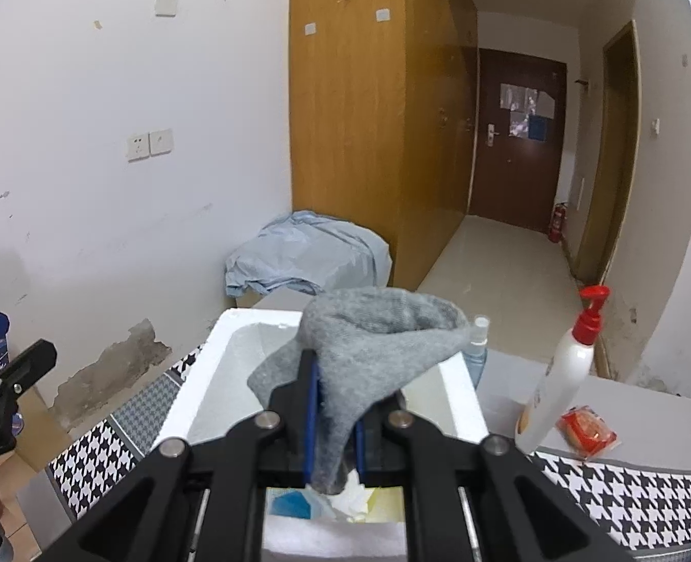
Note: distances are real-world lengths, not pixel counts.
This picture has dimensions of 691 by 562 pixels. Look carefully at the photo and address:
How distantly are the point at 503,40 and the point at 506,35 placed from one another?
0.088m

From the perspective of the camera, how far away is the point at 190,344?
1231 millimetres

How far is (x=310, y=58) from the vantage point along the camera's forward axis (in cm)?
118.2

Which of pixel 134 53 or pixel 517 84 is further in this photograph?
pixel 517 84

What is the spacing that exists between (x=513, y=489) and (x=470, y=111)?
338.5 centimetres

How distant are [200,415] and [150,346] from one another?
112.7 cm

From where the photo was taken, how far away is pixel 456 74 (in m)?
1.816

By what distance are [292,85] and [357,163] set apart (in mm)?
521

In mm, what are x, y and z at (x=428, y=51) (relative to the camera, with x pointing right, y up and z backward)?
(426, 1137, -1212)

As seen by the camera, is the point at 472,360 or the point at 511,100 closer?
the point at 472,360

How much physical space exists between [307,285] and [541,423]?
3.078 ft

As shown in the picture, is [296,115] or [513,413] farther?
[296,115]

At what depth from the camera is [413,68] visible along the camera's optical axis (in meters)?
1.101

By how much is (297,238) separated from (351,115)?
602 mm

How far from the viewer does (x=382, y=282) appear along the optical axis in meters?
1.402

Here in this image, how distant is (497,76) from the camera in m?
2.654

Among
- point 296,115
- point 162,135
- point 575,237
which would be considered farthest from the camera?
point 575,237

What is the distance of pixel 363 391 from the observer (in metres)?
0.086

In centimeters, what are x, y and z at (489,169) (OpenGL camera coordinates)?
(167.6, 128.2, -320.3)

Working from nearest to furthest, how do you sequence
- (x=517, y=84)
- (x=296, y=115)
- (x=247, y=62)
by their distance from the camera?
(x=247, y=62) < (x=296, y=115) < (x=517, y=84)

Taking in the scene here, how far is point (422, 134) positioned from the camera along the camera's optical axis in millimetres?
1395

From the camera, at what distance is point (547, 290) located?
2.046 m

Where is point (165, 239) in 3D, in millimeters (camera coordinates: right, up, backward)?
(-655, 151, -1003)
